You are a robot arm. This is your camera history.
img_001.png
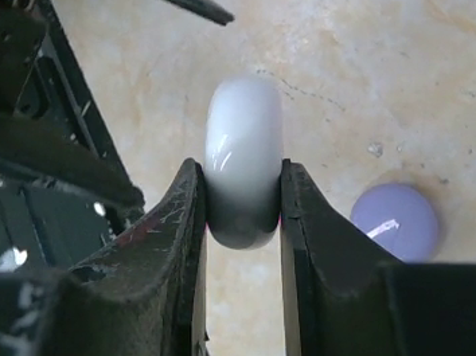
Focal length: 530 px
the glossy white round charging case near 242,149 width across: 19 mm
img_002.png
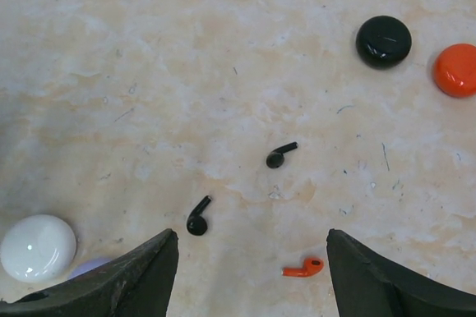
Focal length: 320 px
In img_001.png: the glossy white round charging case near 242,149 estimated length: 46 mm
